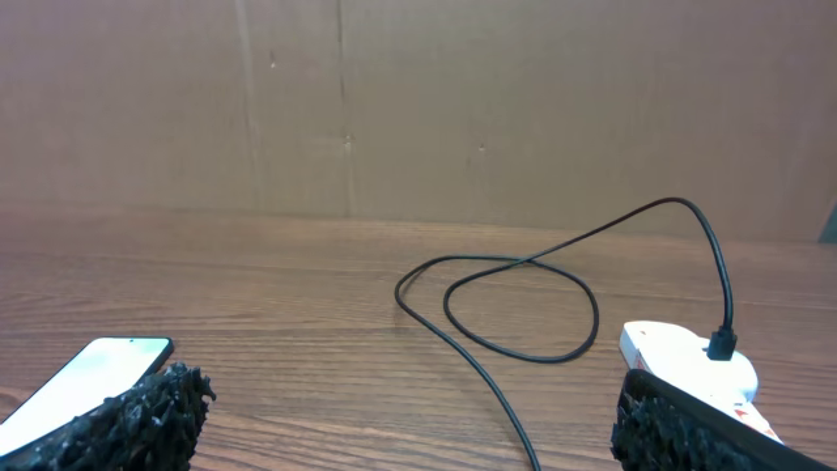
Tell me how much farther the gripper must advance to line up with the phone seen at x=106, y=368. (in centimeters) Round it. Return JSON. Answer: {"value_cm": 20}
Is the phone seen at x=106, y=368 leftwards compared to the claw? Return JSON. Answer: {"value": true}
